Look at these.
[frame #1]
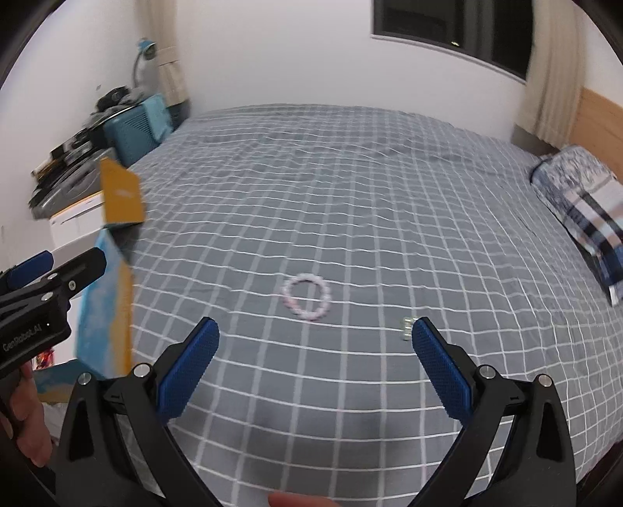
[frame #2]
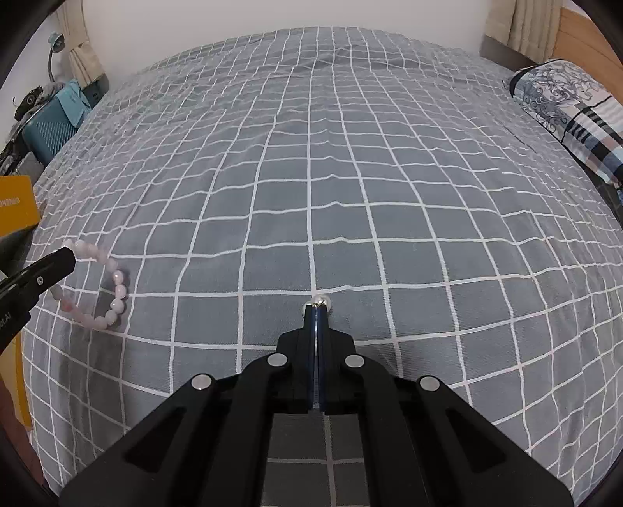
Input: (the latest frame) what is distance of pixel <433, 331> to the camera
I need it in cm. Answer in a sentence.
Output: Relative to the camera, pixel <433, 331> sits at a depth of 13.8 cm.
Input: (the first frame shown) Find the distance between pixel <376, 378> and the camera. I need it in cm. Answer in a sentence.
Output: From where the picture was taken, pixel <376, 378> is about 25.3 cm away.
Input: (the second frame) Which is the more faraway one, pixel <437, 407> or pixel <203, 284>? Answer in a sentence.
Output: From the camera's viewpoint, the farther of pixel <437, 407> and pixel <203, 284> is pixel <203, 284>.
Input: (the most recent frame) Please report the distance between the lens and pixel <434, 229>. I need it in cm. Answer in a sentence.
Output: The camera sees pixel <434, 229> at a depth of 17.9 cm.
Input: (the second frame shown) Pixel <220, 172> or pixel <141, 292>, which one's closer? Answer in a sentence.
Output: Out of pixel <141, 292> and pixel <220, 172>, closest to the camera is pixel <141, 292>.
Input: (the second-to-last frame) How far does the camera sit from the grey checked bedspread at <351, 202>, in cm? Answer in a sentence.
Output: Seen from the camera, the grey checked bedspread at <351, 202> lies at a depth of 52.3 cm.
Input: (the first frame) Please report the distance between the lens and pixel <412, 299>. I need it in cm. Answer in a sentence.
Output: Pixel <412, 299> sits 33.0 cm from the camera.
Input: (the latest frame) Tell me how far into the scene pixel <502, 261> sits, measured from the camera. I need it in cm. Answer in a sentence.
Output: Pixel <502, 261> is at a depth of 15.9 cm.
